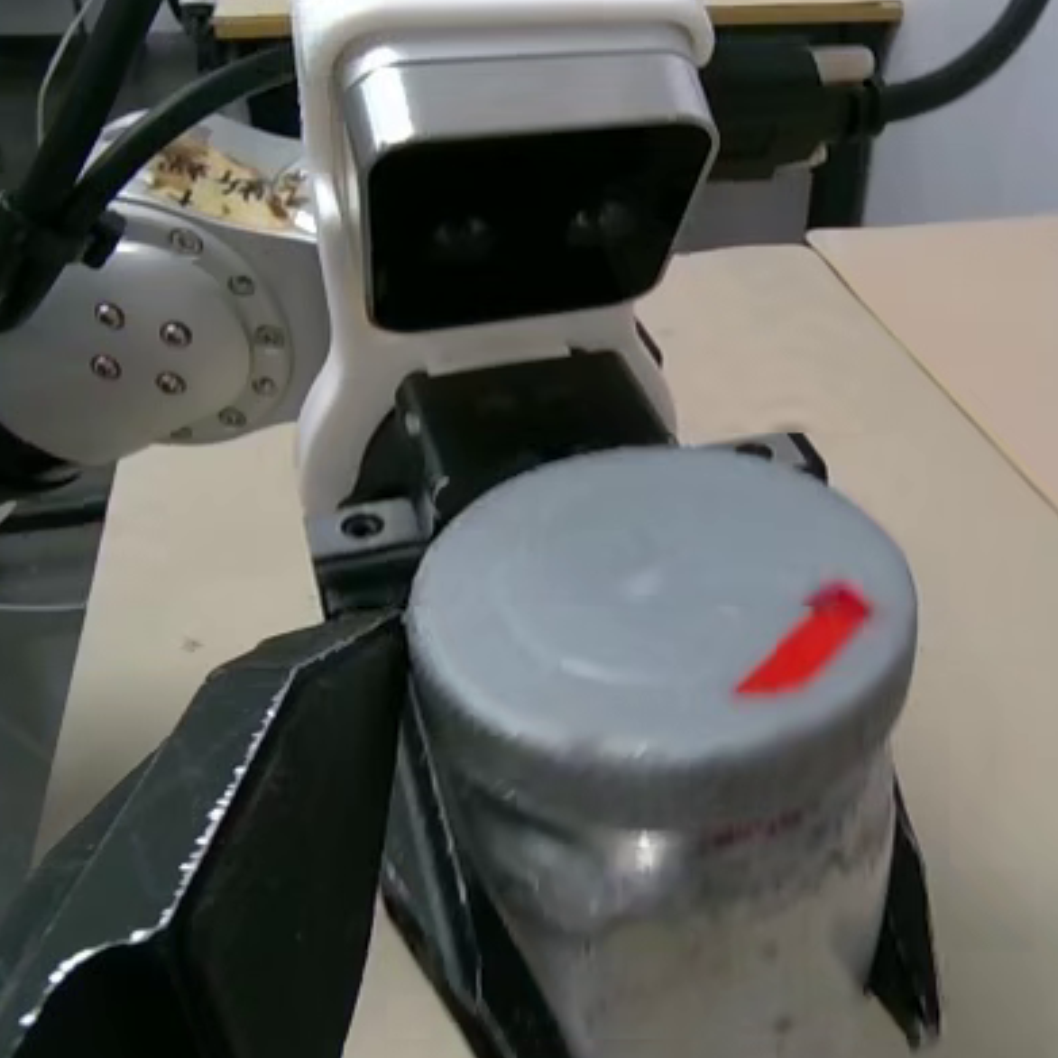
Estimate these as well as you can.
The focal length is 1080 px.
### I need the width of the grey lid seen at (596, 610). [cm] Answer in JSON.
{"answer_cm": 4.3}

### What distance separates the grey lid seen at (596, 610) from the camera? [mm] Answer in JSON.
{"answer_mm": 94}

